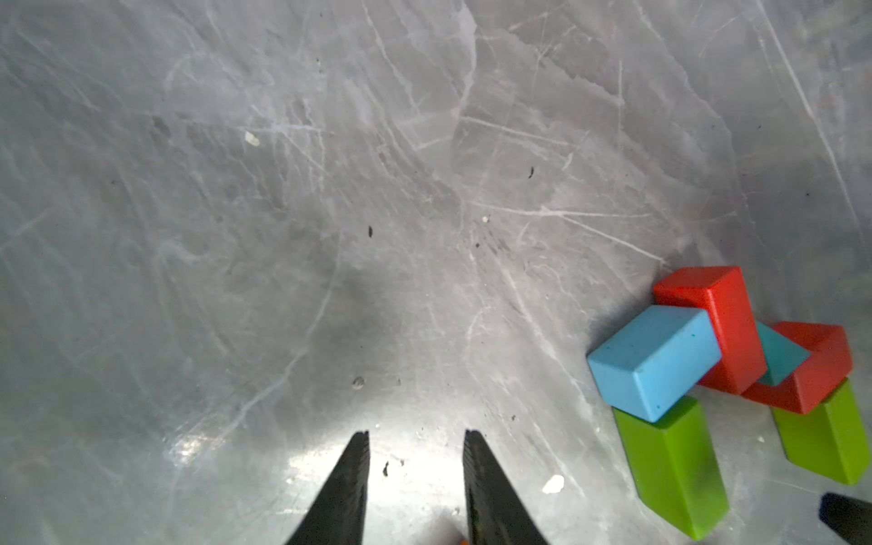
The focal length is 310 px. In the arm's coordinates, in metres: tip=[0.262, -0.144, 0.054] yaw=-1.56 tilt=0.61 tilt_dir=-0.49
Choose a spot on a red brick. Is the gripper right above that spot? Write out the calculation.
Red brick: at (710, 288)
Where the gripper would land: (395, 397)
Offset right in the image ~ 0.159 m
Offset up in the image ~ 0.045 m
Image right, in the arm's axes = (cos(yaw), sin(yaw)) = (cos(-1.56), sin(-1.56)) = (0.011, -1.000)
Image up, in the arm's axes = (-sin(yaw), cos(yaw)) = (1.000, 0.011)
Move = offset right * image right + offset up * image up = 0.159 * (0.011, -1.000) + 0.045 * (1.000, 0.011) = (0.047, -0.159) m
Target = tip + move = (0.262, -0.144) + (0.047, -0.159) = (0.309, -0.303) m
Length of the move = sqrt(0.047**2 + (-0.159)**2) = 0.166 m
Lined up (within 0.02 m)? 0.166 >= 0.02, so no
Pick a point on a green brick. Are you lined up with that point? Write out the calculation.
Green brick: at (670, 453)
Where the gripper would land: (395, 397)
Offset right in the image ~ 0.131 m
Offset up in the image ~ -0.029 m
Image right, in the arm's axes = (cos(yaw), sin(yaw)) = (cos(-1.56), sin(-1.56)) = (0.011, -1.000)
Image up, in the arm's axes = (-sin(yaw), cos(yaw)) = (1.000, 0.011)
Move = offset right * image right + offset up * image up = 0.131 * (0.011, -1.000) + (-0.029) * (1.000, 0.011) = (-0.028, -0.131) m
Target = tip + move = (0.262, -0.144) + (-0.028, -0.131) = (0.234, -0.275) m
Length of the move = sqrt((-0.028)**2 + (-0.131)**2) = 0.134 m
Lined up (within 0.02 m)? 0.134 >= 0.02, so no
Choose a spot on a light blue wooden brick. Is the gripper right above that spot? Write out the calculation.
Light blue wooden brick: at (649, 364)
Where the gripper would land: (395, 397)
Offset right in the image ~ 0.117 m
Offset up in the image ~ 0.012 m
Image right, in the arm's axes = (cos(yaw), sin(yaw)) = (cos(-1.56), sin(-1.56)) = (0.011, -1.000)
Image up, in the arm's axes = (-sin(yaw), cos(yaw)) = (1.000, 0.011)
Move = offset right * image right + offset up * image up = 0.117 * (0.011, -1.000) + 0.012 * (1.000, 0.011) = (0.013, -0.117) m
Target = tip + move = (0.262, -0.144) + (0.013, -0.117) = (0.275, -0.261) m
Length of the move = sqrt(0.013**2 + (-0.117)**2) = 0.118 m
Lined up (within 0.02 m)? 0.118 >= 0.02, so no
